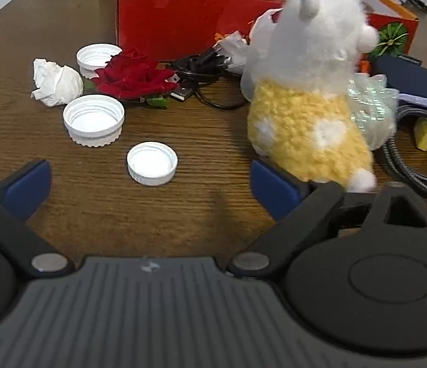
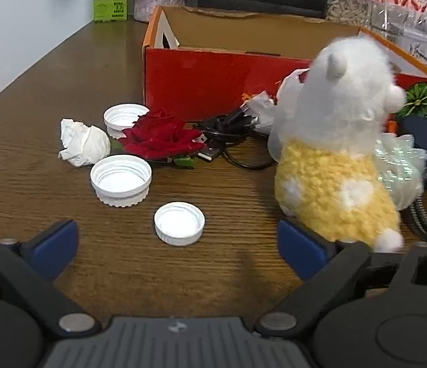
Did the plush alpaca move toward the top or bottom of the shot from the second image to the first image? Top
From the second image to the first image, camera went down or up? Down
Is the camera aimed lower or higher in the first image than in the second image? Lower
